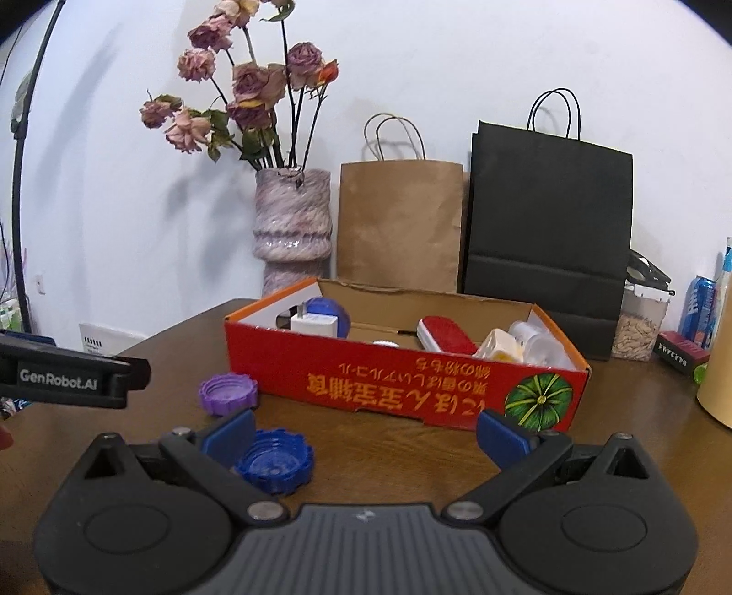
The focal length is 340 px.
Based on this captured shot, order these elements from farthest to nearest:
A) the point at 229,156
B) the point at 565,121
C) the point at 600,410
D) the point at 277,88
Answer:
the point at 229,156 > the point at 565,121 > the point at 277,88 > the point at 600,410

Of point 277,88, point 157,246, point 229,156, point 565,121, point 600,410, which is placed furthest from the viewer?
point 157,246

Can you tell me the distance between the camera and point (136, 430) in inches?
9.28

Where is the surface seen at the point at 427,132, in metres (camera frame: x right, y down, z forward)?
(0.102, -0.340, 0.506)

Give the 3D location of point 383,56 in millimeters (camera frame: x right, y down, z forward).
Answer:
(28, -500, 469)

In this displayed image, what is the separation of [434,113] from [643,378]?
1.778 ft

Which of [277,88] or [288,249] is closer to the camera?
[277,88]

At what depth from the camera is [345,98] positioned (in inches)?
20.24

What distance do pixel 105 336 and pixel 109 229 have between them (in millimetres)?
341

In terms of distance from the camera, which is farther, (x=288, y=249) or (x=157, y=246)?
(x=157, y=246)

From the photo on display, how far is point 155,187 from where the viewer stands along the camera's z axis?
65.7 centimetres

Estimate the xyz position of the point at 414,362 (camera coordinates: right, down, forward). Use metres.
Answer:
(0.036, 0.025, 0.263)

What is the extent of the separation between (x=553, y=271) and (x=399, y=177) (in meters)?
0.27

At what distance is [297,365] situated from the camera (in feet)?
0.96

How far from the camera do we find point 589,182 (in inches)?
14.82

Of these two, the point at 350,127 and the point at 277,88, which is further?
the point at 350,127

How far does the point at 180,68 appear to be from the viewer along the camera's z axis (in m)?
0.37

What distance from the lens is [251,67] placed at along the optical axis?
0.33 metres

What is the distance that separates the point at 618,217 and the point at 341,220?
0.44 metres

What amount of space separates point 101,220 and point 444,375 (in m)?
1.02

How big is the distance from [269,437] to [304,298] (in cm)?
25.9

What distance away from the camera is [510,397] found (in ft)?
0.83

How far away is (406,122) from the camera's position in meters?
0.51
